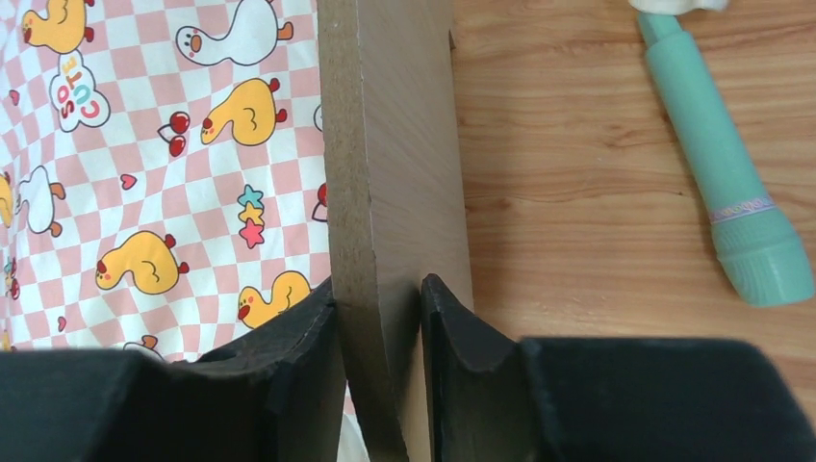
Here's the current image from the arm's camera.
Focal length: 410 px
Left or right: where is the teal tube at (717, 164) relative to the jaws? right
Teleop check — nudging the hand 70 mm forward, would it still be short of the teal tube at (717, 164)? Yep.
